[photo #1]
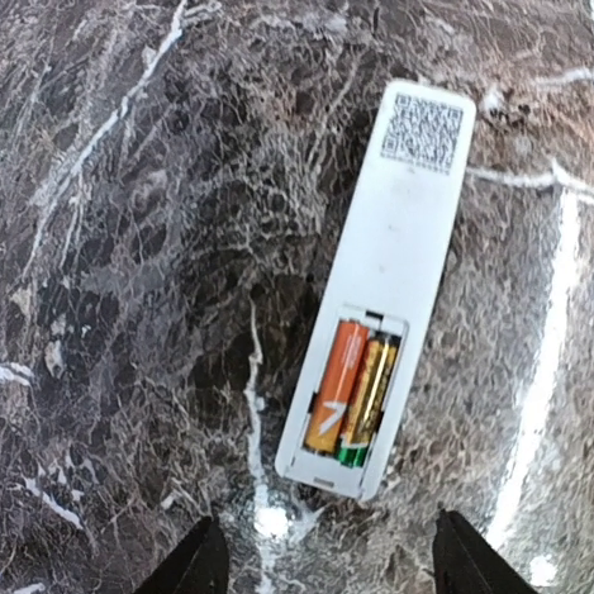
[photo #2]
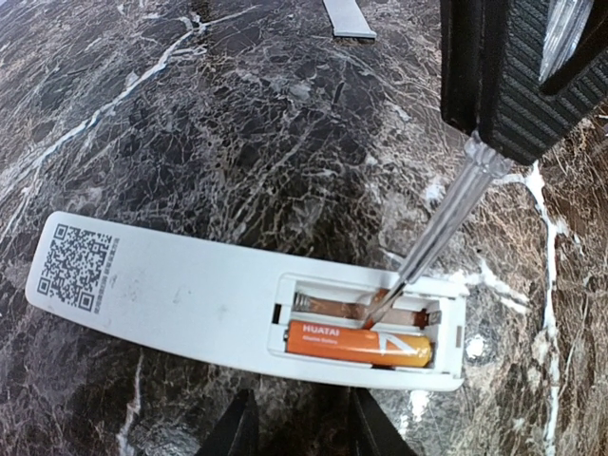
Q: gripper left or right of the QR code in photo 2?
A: Right.
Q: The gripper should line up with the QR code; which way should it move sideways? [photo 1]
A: Right.
